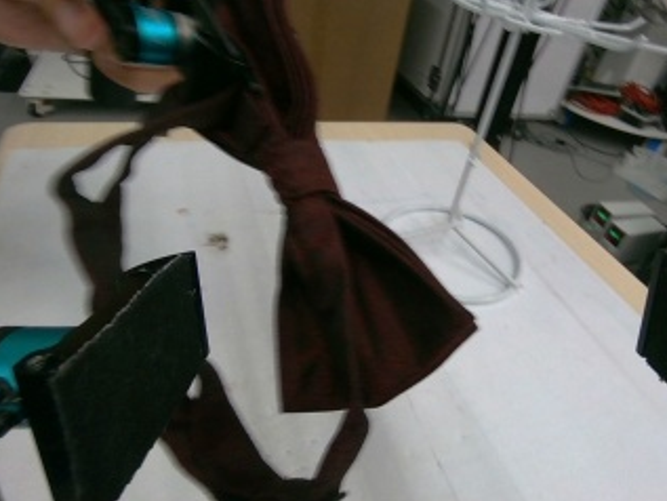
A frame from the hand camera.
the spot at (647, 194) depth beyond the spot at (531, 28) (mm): 1820
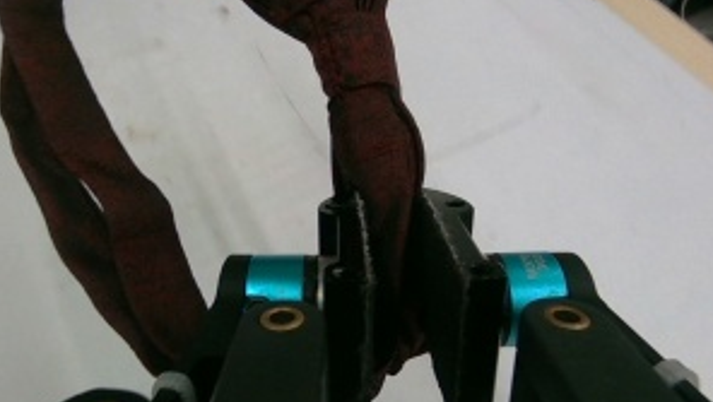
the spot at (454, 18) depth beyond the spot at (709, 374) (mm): 131
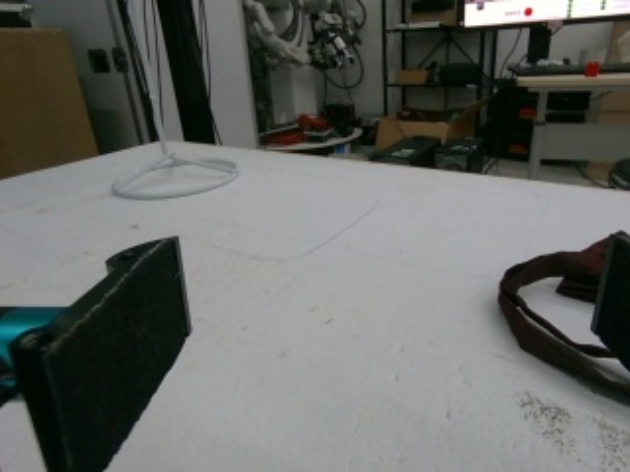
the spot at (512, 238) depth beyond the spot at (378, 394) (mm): 115
